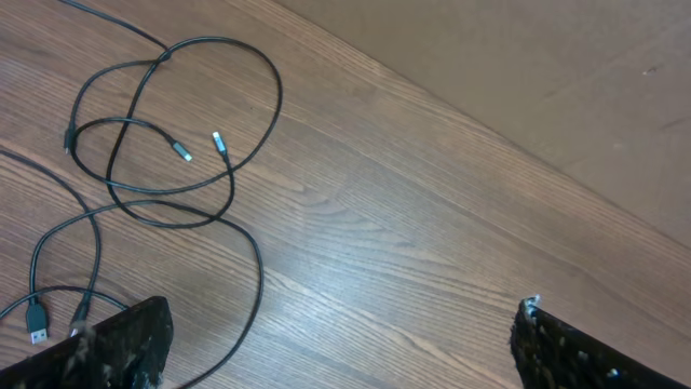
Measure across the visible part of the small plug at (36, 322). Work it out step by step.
True size ≈ 4.2 cm
Opposite edges: (36, 303), (36, 343)
Apparent size = 343 − 303 = 40 px
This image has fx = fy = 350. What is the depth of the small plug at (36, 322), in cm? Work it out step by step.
Distance from the camera = focal length × true size ÷ apparent size = 350 × 4.2 ÷ 40 = 36.8 cm
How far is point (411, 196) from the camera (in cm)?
54.7
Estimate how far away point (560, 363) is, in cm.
7.6
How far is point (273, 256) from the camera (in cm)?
46.7
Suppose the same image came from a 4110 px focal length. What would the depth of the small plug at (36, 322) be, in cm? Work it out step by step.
Distance from the camera = focal length × true size ÷ apparent size = 4110 × 4.2 ÷ 40 = 431.6 cm
